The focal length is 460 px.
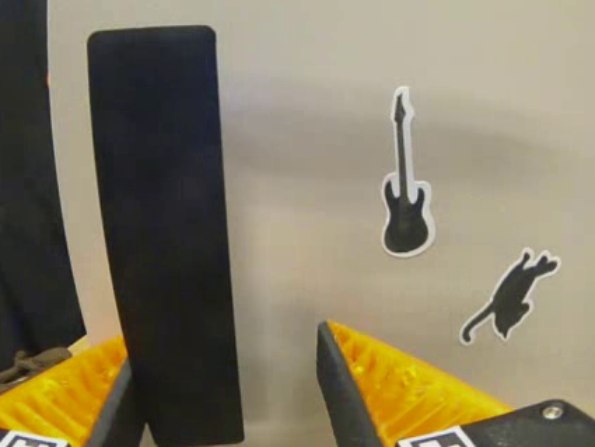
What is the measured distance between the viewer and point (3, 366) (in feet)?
2.697

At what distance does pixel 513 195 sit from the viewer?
16.4 cm

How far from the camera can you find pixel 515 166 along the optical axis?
161 mm

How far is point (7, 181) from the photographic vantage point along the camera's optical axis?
2.537 ft

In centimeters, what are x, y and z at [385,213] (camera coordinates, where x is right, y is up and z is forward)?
(3.0, 0.3, 15.6)

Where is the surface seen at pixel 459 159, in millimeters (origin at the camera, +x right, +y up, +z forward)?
(58, 24, 155)

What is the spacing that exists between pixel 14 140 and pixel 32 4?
31.2cm

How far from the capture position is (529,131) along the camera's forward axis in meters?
0.158

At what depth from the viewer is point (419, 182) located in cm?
15.5

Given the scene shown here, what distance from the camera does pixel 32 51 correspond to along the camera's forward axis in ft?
2.296

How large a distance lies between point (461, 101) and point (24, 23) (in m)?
0.878

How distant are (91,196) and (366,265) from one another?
0.096 metres

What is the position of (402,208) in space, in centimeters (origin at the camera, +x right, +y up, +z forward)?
(3.6, 0.5, 15.6)

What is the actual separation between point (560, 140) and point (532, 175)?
2.1cm

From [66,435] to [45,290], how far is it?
2.868ft

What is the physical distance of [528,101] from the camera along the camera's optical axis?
15.4 centimetres

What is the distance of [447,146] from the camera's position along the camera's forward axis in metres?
0.153
